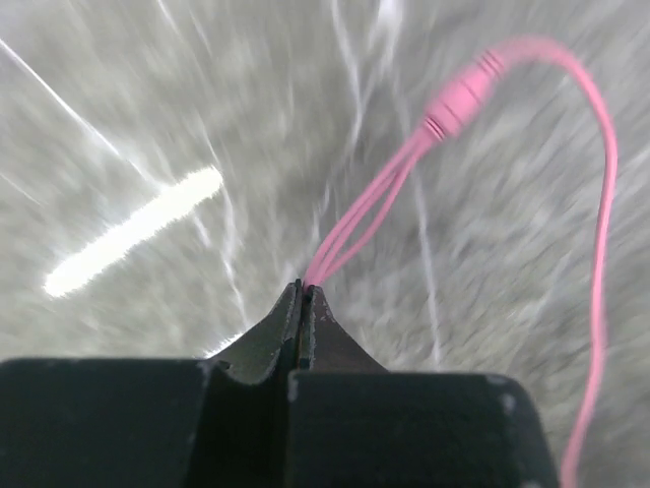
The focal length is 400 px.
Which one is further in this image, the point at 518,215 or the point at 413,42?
the point at 518,215

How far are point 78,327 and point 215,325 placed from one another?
0.233 feet

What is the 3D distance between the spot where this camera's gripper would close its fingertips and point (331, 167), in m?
0.082

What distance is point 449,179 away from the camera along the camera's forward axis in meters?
0.215

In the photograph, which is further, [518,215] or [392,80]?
[518,215]

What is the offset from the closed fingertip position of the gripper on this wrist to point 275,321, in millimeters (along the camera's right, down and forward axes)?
(-7, 2, -46)

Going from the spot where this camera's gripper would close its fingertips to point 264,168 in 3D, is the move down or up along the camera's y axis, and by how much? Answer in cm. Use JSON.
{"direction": "up", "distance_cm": 5.7}

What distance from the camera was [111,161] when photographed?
0.192 metres

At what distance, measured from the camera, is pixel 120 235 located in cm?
20.1

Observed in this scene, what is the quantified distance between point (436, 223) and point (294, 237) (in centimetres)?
7.9

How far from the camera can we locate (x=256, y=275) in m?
0.214

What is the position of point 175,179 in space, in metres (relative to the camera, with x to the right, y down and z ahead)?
(-0.074, -0.033, 0.198)

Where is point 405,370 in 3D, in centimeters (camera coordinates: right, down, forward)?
(4.9, 7.4, 23.6)

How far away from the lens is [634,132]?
22.2cm

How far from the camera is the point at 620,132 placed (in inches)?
8.71

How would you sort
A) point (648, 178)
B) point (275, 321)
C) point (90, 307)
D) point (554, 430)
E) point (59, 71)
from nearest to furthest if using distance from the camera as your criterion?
point (275, 321), point (59, 71), point (90, 307), point (648, 178), point (554, 430)

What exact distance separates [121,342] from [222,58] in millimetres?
155

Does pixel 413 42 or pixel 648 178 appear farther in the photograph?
pixel 648 178

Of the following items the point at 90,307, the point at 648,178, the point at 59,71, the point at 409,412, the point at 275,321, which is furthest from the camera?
the point at 648,178

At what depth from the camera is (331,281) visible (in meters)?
0.219

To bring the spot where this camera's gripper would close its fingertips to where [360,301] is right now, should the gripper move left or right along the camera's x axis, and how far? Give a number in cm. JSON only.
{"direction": "right", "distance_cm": 2.6}

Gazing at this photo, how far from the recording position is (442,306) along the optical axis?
23.1 cm

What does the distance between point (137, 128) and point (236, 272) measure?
0.086 meters

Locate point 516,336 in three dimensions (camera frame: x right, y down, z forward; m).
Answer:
(0.118, 0.054, 0.241)

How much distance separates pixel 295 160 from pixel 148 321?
0.380ft

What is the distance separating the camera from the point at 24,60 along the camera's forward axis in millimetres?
179

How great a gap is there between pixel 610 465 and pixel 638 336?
0.096 metres
